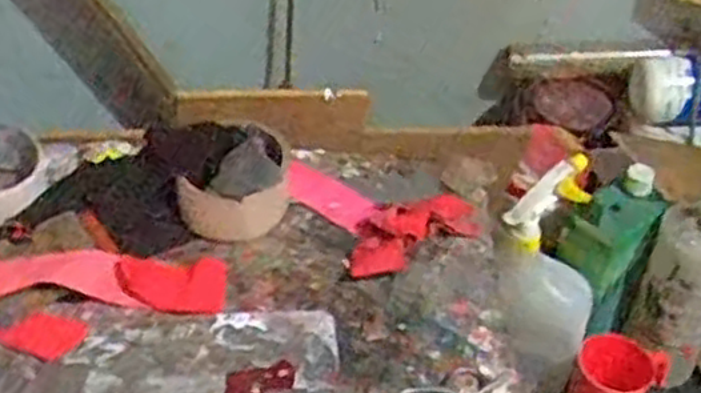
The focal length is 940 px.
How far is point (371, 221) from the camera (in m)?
0.748
